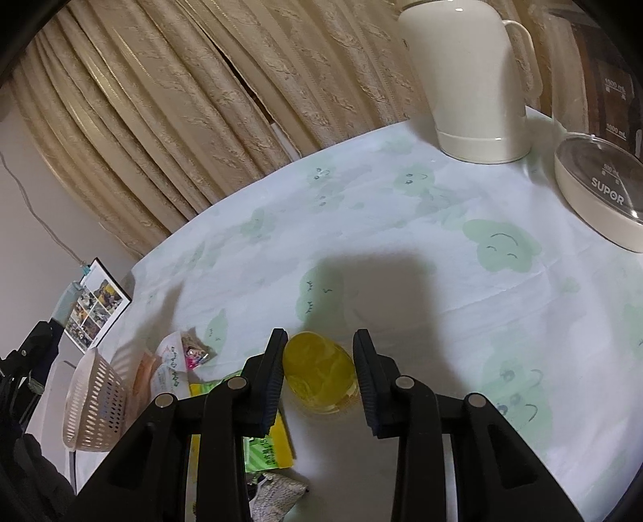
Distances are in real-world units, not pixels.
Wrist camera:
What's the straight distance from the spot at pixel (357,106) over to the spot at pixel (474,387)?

81.5 centimeters

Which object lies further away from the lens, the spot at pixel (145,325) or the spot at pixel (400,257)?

the spot at pixel (145,325)

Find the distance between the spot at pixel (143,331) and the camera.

32.9 centimeters

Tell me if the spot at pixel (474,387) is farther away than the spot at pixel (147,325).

nope

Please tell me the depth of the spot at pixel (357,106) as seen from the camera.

65.7 centimeters

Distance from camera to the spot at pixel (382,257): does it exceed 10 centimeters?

yep

